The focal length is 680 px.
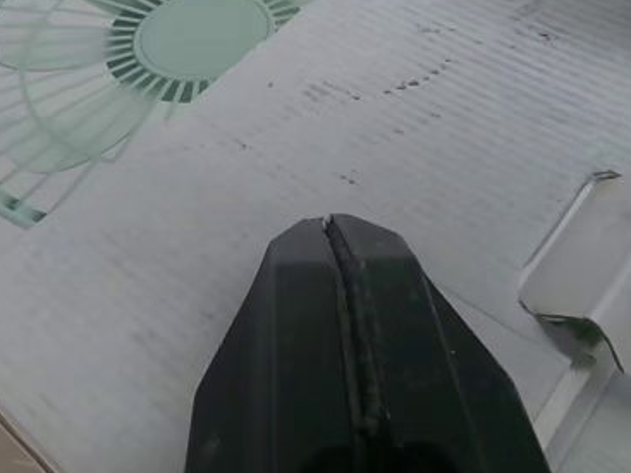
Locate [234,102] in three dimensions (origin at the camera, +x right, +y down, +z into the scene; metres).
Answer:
(-0.016, -0.026, 0.128)

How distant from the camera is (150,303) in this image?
0.102 meters

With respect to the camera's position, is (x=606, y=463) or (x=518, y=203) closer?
(x=518, y=203)

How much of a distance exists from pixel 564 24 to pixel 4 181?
4.38 inches

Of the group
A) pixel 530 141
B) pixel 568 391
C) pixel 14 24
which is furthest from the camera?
pixel 14 24

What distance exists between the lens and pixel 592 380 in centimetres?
9.5

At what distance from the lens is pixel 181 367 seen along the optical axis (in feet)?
0.312

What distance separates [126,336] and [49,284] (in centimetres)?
1.7

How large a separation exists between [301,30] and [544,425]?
0.090 meters

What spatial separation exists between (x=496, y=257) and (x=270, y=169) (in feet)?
0.133

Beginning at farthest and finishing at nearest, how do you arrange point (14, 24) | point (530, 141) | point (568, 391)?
point (14, 24) → point (530, 141) → point (568, 391)

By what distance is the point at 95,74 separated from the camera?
13.7 cm

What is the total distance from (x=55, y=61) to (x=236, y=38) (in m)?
0.039

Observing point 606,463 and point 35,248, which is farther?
point 606,463

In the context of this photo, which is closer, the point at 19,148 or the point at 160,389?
the point at 160,389

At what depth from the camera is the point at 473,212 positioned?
4.27 inches

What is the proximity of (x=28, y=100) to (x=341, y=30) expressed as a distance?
0.216 feet

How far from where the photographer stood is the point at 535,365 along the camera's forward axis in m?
0.092

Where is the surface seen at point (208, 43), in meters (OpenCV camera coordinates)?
(-0.023, -0.041, 0.140)

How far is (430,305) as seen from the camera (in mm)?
79

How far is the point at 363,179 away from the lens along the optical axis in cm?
11.5

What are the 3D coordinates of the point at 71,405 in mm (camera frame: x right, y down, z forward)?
(-34, 23, 93)

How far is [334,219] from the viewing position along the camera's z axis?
0.338ft
